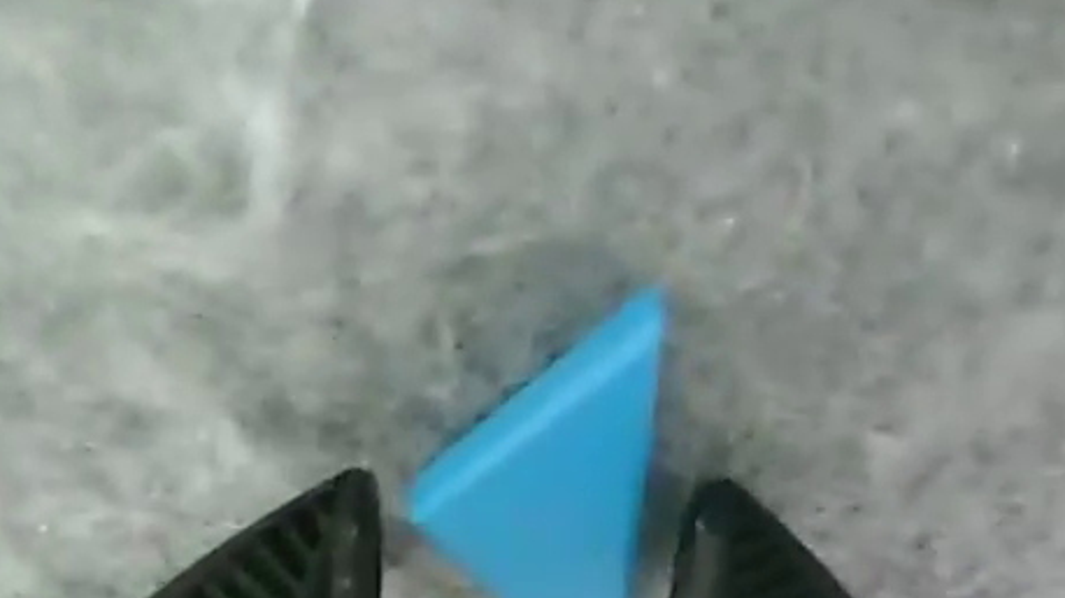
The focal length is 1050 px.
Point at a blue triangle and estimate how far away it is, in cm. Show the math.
Location: (556, 482)
Opposite edges: (436, 458), (647, 488)
Size in pixels = sqrt((647 - 436)^2 + (488 - 458)^2) = 213 px
True size ≈ 2.3 cm
Distance = focal length * true size / size in pixels = 1050 * 2.3 / 213 = 11.3 cm
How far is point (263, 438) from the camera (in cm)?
11.9
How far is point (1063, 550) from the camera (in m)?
0.123
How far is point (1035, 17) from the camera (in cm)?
9.8
